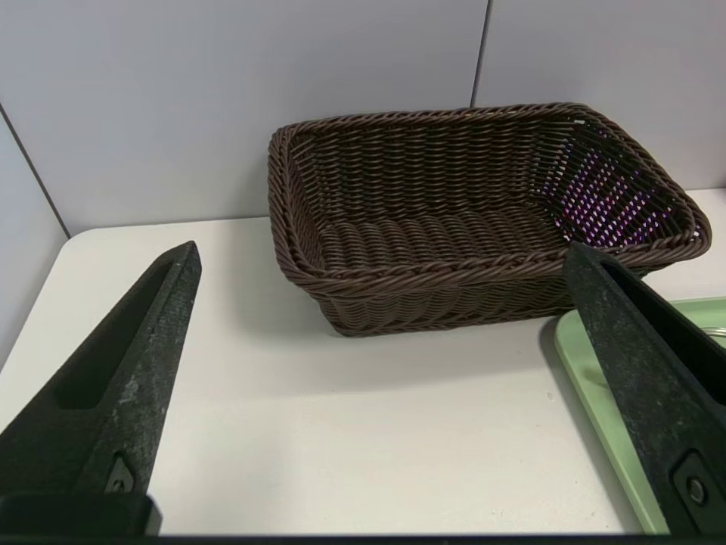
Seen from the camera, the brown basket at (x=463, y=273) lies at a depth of 30 centimeters.
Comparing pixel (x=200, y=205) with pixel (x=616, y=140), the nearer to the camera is pixel (x=616, y=140).
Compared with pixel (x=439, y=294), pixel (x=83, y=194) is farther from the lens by 12 centimeters.
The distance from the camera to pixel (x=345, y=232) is 47 centimeters.
